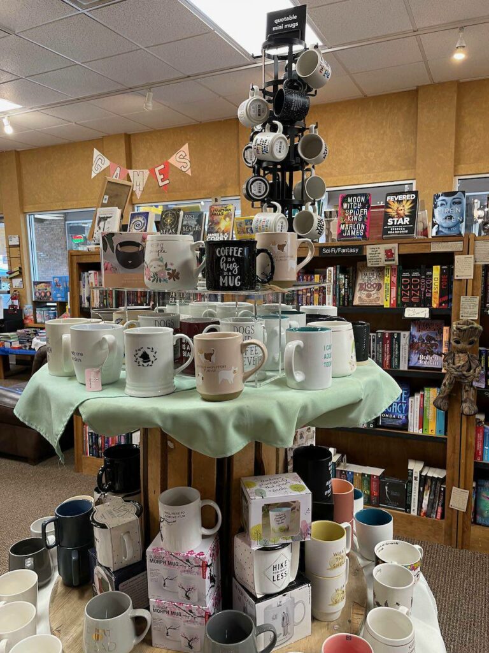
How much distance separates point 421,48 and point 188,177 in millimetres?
2732

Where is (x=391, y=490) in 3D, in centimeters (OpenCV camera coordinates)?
(87, 97, 275)

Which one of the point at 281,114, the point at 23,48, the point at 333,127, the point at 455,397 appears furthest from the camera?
the point at 333,127

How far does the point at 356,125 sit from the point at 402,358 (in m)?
2.66

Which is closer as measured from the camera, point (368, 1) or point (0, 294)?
point (368, 1)

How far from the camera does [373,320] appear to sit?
2988 millimetres

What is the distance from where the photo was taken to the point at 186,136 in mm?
5219

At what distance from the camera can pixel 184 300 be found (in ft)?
4.98

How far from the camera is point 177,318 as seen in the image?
1.20 metres

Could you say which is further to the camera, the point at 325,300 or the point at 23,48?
the point at 23,48

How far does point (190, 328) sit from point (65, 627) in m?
0.79

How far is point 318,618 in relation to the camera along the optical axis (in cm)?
117

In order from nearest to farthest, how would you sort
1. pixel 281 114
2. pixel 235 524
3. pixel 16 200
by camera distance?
1. pixel 235 524
2. pixel 281 114
3. pixel 16 200

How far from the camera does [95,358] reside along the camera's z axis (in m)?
1.03

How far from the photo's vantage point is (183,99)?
4.38 metres

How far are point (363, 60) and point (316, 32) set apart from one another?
0.59m

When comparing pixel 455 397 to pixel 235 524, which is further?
pixel 455 397

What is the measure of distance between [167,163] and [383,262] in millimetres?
1484

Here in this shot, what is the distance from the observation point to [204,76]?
3.87 meters

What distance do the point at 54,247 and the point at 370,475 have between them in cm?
564

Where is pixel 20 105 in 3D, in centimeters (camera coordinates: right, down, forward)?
(-220, -217, 459)

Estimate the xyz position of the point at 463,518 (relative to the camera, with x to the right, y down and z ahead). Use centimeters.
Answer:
(119, 104, 254)

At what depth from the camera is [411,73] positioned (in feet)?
12.3
